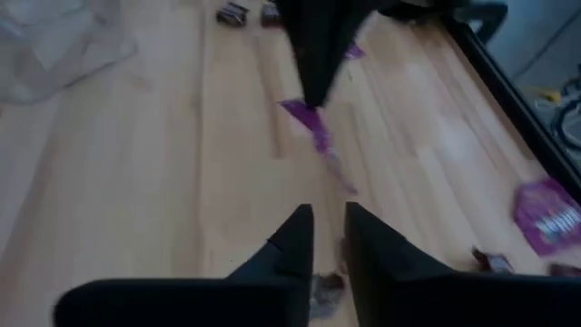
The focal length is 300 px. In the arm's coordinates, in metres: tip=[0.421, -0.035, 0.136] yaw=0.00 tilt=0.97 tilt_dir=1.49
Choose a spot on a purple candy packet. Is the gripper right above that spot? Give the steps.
Purple candy packet: pixel (547, 210)
Where the gripper would land: (284, 296)
Offset right in the picture ≈ 0.265 m
Offset up in the picture ≈ 0.086 m
Picture right, in the arm's axes = (cos(yaw), sin(yaw)) = (cos(0.00), sin(0.00)) = (1.000, 0.000)
Picture up, in the arm's axes = (-sin(yaw), cos(yaw)) = (0.000, 1.000)
Move = offset right × picture right + offset up × picture up = 0.265 × (1.000, 0.000) + 0.086 × (0.000, 1.000) = (0.265, 0.086) m
New position = tip + move = (0.421, -0.035) + (0.265, 0.086) = (0.686, 0.051) m
Distance to move = √(0.265² + 0.086²) = 0.279 m
Lined up (within 0.02 m)? 0.279 ≥ 0.02, so no
